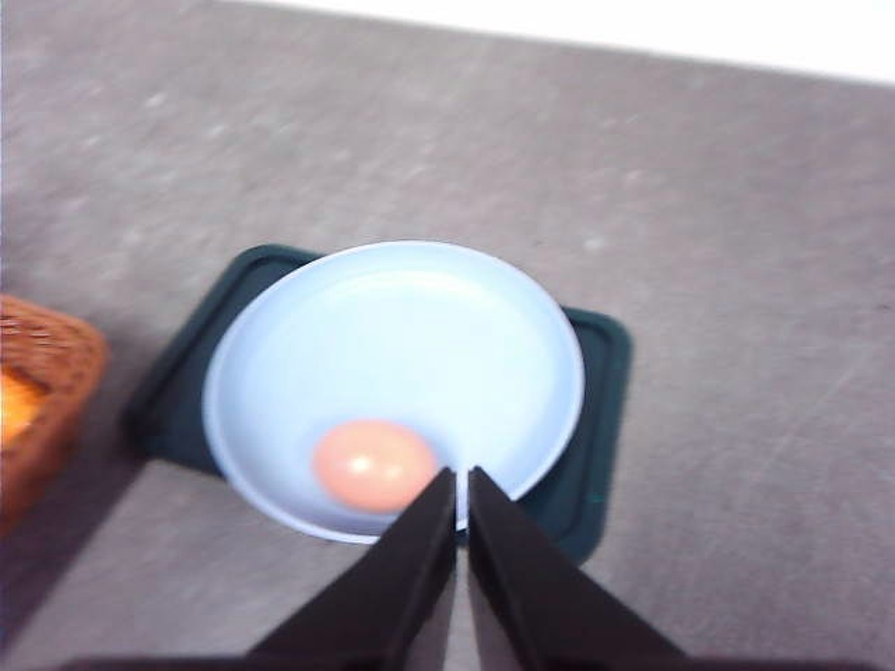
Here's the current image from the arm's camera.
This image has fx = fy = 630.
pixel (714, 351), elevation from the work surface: 0.0 centimetres.
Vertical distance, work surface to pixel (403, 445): 4.2 centimetres.
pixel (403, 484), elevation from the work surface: 3.6 centimetres.
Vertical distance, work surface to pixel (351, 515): 1.6 centimetres.
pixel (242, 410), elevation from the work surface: 1.8 centimetres.
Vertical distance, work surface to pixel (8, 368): 3.8 centimetres.
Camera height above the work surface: 30.9 centimetres.
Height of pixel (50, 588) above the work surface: 0.0 centimetres.
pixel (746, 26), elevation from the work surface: 3.5 centimetres.
